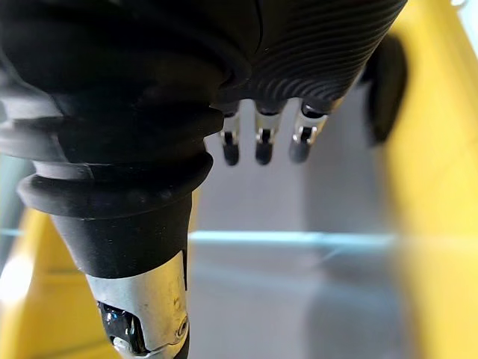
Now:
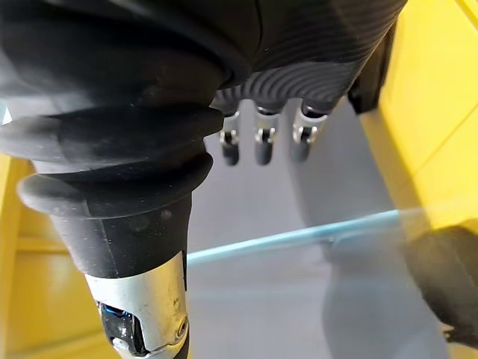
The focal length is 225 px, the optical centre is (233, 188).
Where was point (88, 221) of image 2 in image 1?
on the gripper
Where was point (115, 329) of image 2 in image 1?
on the gripper
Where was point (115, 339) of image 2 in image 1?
on the gripper
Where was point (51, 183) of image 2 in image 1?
on the gripper
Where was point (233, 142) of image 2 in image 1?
on the gripper
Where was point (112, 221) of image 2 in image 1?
on the gripper
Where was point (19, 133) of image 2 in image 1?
on the gripper
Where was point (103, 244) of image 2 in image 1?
on the gripper
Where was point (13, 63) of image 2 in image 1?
on the gripper
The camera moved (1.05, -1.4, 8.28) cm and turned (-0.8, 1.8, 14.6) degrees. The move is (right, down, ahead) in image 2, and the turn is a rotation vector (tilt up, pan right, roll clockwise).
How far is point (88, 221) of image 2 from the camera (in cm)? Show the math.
Same point in image 1: it moves with the camera, so can't triangulate
Depth: about 7.2 cm
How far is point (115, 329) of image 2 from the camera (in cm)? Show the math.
Same point in image 1: it moves with the camera, so can't triangulate
Depth: about 10.1 cm
